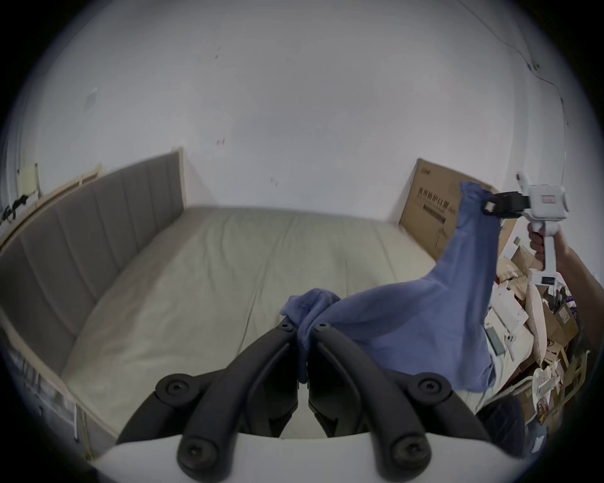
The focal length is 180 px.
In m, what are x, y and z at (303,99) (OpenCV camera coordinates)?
(0.006, -0.772, 0.771)

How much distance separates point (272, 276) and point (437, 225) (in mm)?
931

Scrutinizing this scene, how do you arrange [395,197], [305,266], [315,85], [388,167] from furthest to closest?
[395,197]
[388,167]
[315,85]
[305,266]

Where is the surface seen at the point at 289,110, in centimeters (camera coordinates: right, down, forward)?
(-7.0, -71.6, 79.9)

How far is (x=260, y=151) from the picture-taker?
2.986 ft

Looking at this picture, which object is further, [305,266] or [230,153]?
[230,153]

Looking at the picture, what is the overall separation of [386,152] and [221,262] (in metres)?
1.096

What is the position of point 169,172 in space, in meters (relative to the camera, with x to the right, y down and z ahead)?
(-0.713, -0.374, 0.739)

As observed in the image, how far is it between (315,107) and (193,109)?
70.3 cm

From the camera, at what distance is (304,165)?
974 millimetres

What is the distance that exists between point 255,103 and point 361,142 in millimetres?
645

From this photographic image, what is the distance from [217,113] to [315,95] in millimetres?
551

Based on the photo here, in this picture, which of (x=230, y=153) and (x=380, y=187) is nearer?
(x=230, y=153)

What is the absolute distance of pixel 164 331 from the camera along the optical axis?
0.333 m

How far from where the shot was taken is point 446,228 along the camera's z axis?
2.504 ft

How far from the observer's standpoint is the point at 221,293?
1.597ft

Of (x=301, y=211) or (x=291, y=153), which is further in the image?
(x=301, y=211)

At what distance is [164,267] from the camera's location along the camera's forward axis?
1.717 ft

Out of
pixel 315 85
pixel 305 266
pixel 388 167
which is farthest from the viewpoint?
pixel 388 167

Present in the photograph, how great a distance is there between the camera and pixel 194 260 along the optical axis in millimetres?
588

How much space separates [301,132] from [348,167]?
348 millimetres

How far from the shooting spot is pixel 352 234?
36.28 inches

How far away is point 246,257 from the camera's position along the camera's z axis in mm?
648
